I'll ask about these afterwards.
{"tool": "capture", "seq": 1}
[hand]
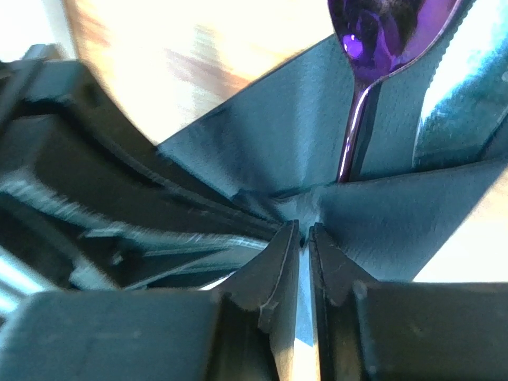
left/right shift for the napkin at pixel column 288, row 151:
Left by 6 mm
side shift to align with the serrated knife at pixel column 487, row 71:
Right by 50 mm
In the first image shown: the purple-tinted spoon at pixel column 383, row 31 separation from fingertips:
84 mm
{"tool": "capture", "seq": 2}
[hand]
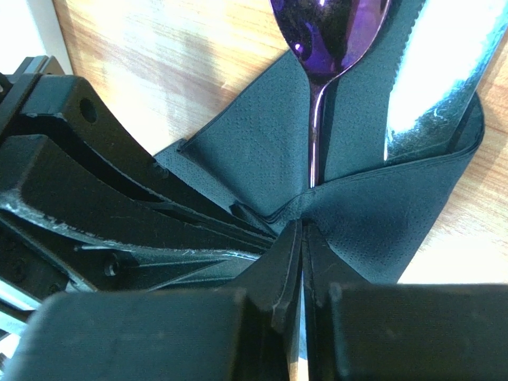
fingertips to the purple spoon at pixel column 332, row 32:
81 mm
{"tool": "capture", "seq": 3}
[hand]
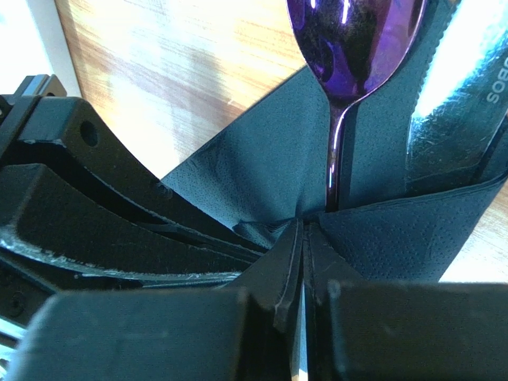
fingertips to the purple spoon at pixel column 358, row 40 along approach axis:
6 mm
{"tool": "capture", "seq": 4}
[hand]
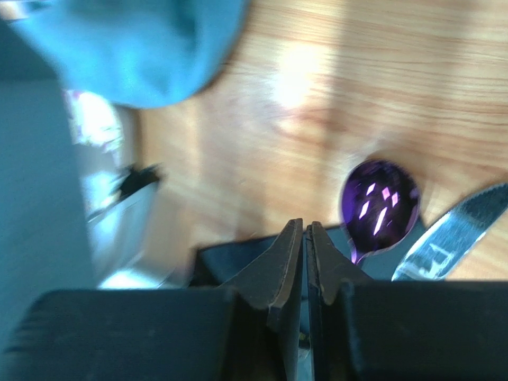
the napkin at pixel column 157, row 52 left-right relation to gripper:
Left
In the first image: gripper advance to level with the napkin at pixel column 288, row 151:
26 mm
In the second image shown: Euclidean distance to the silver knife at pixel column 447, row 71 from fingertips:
86 mm
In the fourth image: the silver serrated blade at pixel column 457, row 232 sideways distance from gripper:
Right by 72 mm
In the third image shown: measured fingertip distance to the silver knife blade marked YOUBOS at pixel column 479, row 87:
90 mm
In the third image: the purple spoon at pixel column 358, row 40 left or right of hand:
Right
